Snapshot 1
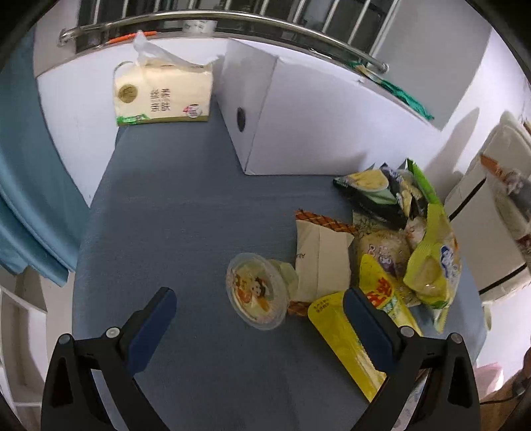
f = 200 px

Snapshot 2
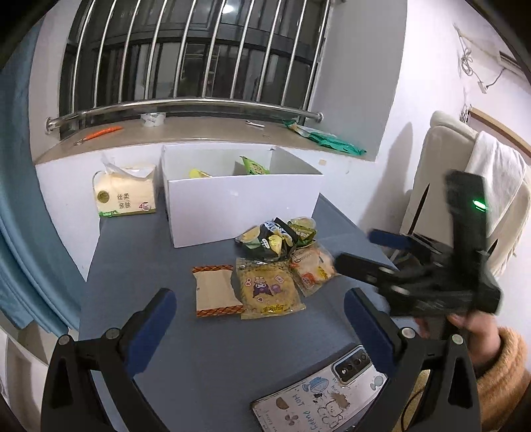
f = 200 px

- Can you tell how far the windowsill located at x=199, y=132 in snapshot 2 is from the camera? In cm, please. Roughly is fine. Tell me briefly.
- Around 53cm.
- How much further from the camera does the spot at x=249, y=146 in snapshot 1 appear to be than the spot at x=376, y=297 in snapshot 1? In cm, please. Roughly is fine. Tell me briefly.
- The spot at x=249, y=146 in snapshot 1 is 6cm farther back.
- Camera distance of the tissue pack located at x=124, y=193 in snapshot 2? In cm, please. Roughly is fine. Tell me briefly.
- About 32cm.
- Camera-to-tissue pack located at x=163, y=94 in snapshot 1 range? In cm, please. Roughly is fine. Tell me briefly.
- I'd estimate 19cm.
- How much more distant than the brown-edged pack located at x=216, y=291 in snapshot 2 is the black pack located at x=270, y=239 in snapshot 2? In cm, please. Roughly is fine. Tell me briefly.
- Roughly 4cm farther from the camera.
